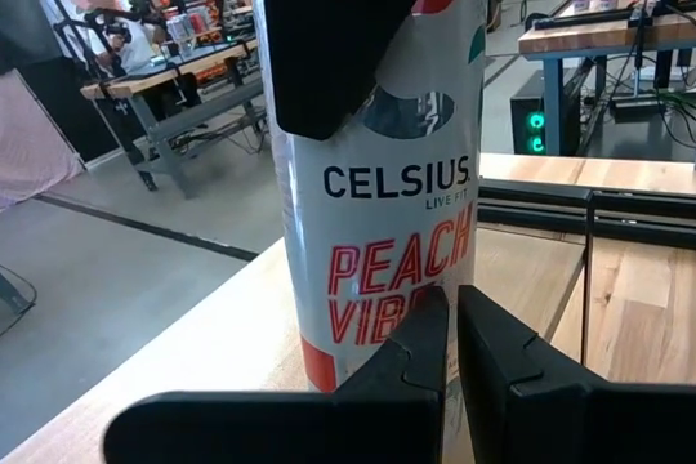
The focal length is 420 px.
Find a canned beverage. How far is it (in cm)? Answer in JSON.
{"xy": [379, 184], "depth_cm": 9.4}
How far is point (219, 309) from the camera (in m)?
0.249
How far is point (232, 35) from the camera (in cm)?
328.4
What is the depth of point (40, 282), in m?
2.412
